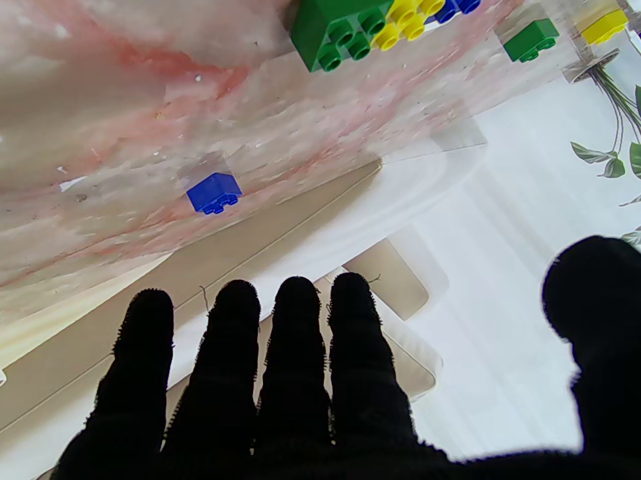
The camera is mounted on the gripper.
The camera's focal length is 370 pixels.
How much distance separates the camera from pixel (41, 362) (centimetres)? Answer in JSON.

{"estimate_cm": 39.3}

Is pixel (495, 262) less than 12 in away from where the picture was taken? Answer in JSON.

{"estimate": false}

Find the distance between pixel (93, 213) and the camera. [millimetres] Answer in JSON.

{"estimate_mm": 234}

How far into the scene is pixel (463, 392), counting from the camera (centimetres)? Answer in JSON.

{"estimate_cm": 55.8}

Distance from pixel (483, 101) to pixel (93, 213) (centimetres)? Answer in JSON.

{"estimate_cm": 59.2}

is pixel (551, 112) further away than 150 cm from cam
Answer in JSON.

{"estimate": false}

